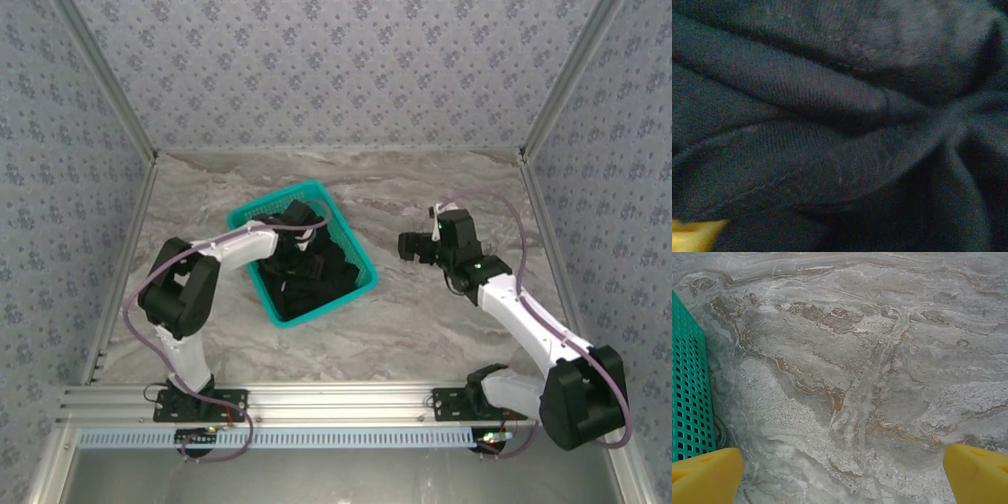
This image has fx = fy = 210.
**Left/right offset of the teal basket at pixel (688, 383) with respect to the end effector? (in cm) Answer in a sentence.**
The arm's lateral step to align the jaws with the teal basket at pixel (688, 383) is 18 cm left.

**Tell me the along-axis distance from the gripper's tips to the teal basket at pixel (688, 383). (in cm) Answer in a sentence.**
The remaining forward travel before the fingers are even with the teal basket at pixel (688, 383) is 14 cm.

